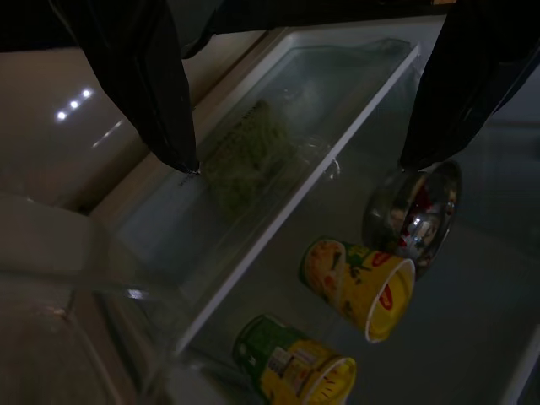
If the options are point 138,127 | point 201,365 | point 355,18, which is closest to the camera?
point 138,127

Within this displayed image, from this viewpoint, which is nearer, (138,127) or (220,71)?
(138,127)

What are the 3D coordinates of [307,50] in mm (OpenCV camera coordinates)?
(61, -266, 553)

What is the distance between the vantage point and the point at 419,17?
401 millimetres

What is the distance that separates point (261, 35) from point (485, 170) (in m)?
0.439

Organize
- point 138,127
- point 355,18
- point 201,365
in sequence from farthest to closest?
point 355,18, point 201,365, point 138,127

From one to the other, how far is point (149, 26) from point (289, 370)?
30.9 cm

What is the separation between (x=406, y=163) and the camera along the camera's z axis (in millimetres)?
103

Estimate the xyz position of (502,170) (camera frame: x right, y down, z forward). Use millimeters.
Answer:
(320, -55, 457)

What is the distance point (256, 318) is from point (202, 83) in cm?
41.2

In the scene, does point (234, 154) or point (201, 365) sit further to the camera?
point (234, 154)

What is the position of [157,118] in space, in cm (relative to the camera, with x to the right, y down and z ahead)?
(-2.7, -2.2, 8.0)

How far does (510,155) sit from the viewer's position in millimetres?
439

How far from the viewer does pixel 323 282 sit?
37.0cm

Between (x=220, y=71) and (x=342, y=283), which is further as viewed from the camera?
(x=220, y=71)

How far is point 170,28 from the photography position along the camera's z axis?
0.072 m

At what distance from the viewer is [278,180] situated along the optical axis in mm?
400

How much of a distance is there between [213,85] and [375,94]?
1.018 feet

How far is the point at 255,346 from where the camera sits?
0.343 m

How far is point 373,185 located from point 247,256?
201 mm

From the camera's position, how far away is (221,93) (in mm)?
544

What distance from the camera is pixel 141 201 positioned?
19.35 inches

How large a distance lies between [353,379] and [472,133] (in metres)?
0.323
